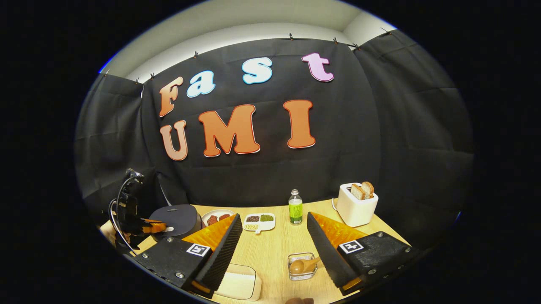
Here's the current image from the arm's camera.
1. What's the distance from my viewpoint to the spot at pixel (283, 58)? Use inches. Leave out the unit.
25.8
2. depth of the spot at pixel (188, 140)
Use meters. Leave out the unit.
0.777
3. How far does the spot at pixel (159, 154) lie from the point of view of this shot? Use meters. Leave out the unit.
0.850
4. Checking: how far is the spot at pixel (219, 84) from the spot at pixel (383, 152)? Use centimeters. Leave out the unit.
117.8
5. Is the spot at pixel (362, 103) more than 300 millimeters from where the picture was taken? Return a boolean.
True
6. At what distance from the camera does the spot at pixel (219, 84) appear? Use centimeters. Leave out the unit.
70.4
